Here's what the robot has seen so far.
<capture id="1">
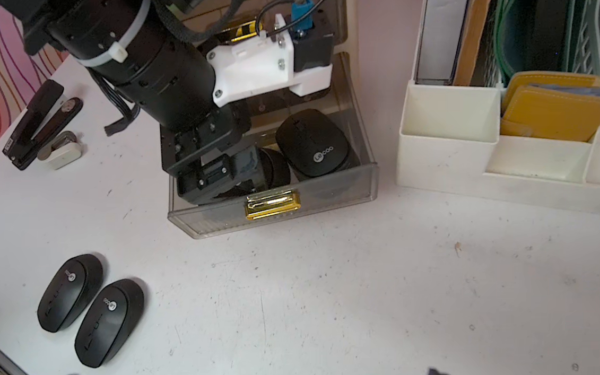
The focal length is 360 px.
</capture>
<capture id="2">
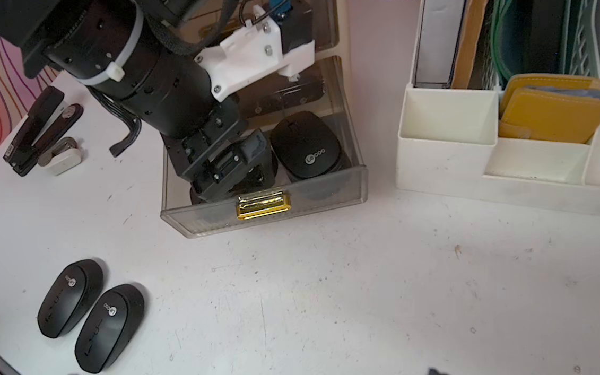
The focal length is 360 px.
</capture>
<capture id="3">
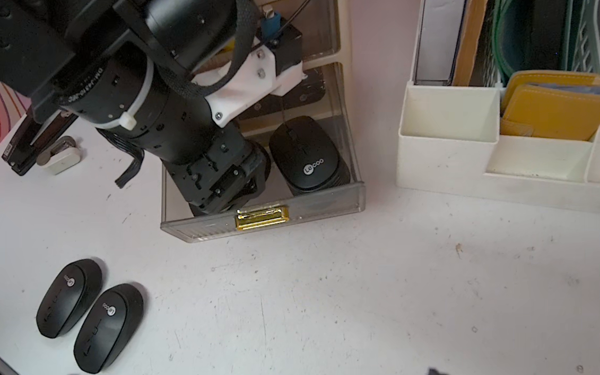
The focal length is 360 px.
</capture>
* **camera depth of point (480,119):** 41.1 cm
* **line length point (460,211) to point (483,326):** 11.5 cm
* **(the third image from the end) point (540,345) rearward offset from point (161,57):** 11.6 cm
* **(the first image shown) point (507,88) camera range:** 36.6 cm
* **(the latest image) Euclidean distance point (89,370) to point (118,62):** 34.6 cm
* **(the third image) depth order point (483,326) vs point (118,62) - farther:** point (483,326)
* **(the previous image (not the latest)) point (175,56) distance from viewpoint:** 24.1 cm
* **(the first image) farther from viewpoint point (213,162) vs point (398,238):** point (398,238)
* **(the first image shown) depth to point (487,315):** 36.7 cm
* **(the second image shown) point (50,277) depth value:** 46.7 cm
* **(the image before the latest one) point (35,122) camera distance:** 58.5 cm
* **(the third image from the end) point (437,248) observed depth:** 40.6 cm
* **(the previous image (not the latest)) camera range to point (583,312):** 35.8 cm
